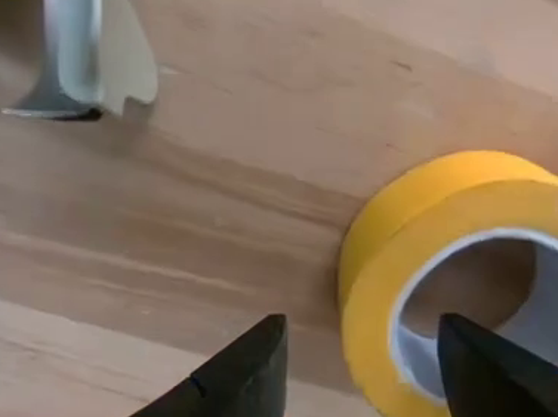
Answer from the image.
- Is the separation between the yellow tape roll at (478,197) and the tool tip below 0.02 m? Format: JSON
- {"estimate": false}
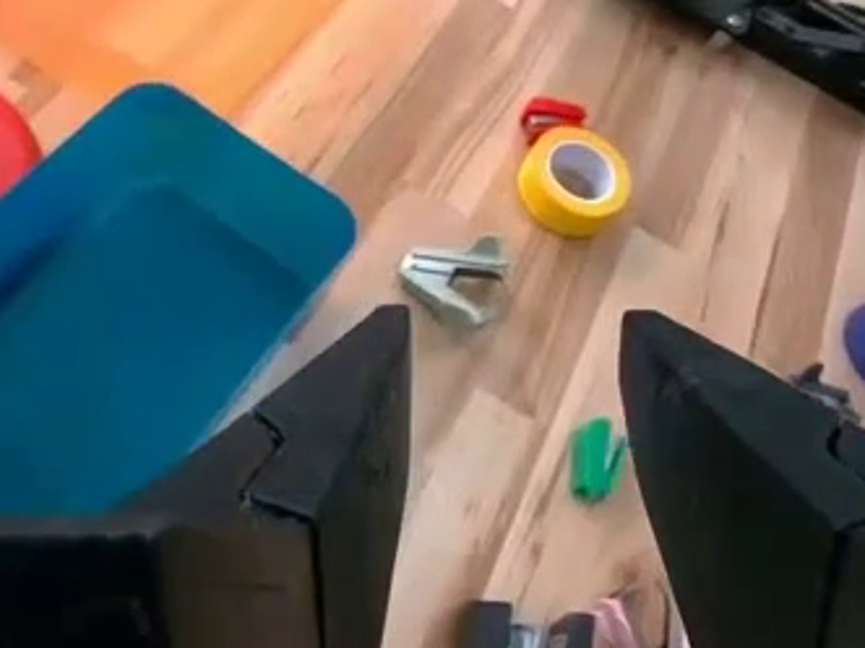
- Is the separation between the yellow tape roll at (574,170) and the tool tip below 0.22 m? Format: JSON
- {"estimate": false}
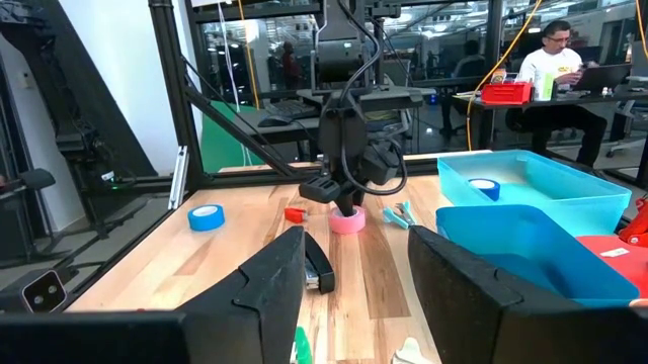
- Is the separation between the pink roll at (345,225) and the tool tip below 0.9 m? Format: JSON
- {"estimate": true}
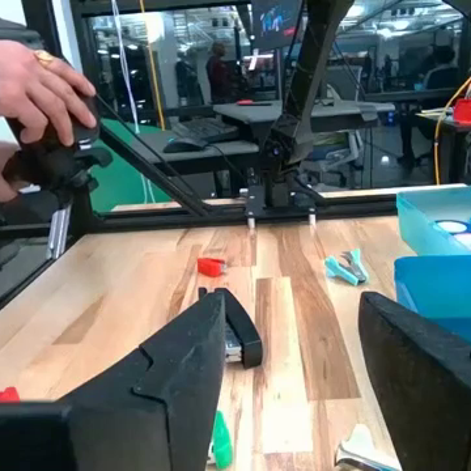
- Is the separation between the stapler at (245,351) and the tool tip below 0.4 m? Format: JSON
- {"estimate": true}
